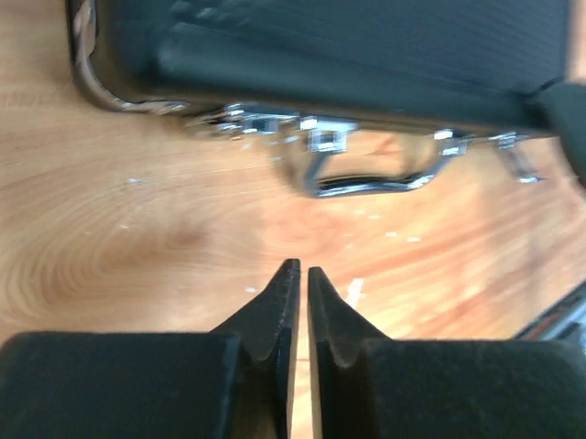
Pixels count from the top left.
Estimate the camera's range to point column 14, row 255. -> 13.7 cm
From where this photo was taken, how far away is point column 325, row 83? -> 13.4 cm
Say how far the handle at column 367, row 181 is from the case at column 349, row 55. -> 10.5 cm
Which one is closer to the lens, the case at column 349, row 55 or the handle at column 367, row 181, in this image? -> The case
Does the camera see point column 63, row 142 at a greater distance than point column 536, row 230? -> No
